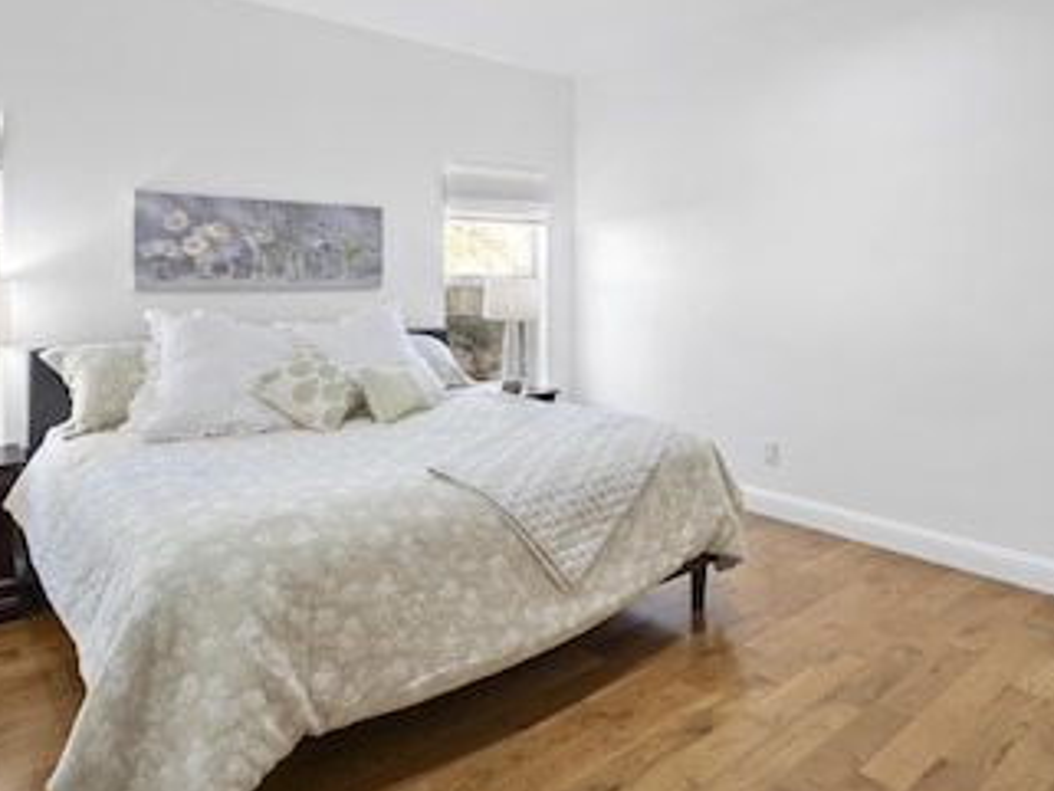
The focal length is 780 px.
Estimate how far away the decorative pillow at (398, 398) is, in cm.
335.4
